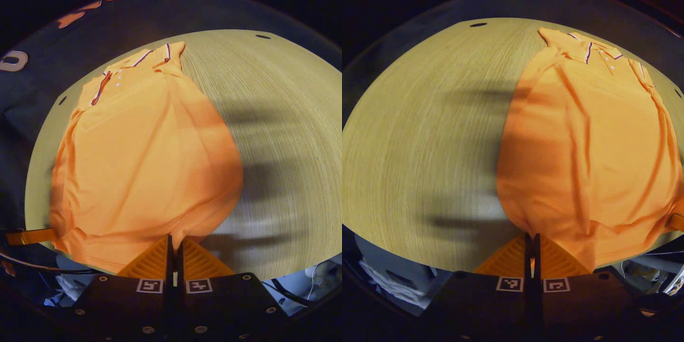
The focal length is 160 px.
Kindly provide the distance between the wooden table near (418,142) and the orange polo shirt near (594,157). Tell me briefly.
Answer:
They're about 0.204 m apart.
Distance from camera to the point at (513,183): does it exceed 0.07 m? (Y/N)
Answer:
Y
Give the 3D distance separating the point at (501,136) and the point at (507,222). Tell me briefly.
Answer:
Just about 0.100 m.
Say the depth of the wooden table near (418,142). Tell me briefly.
Answer:
The camera is 0.148 m from the wooden table near (418,142).
Work out how far the orange polo shirt near (594,157) is from the camera's viewpoint. Tell me briefly.
Answer:
Estimated at 0.158 m.
